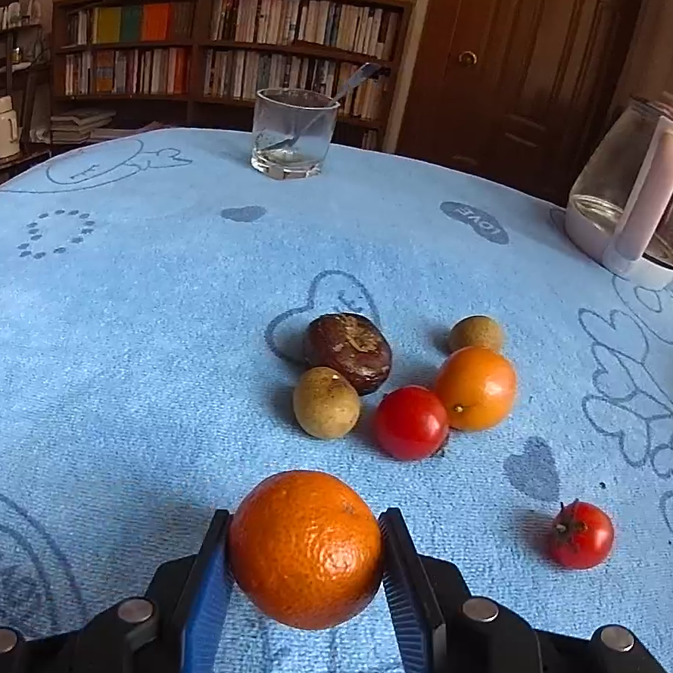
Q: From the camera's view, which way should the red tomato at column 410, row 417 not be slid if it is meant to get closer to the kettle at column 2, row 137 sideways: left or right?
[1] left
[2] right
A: [2]
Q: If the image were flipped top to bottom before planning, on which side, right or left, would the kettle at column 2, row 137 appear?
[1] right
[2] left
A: [2]
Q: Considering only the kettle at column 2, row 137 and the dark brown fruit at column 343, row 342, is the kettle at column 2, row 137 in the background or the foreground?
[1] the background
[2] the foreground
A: [1]
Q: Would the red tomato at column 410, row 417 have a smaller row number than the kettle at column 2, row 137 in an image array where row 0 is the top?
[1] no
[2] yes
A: [1]
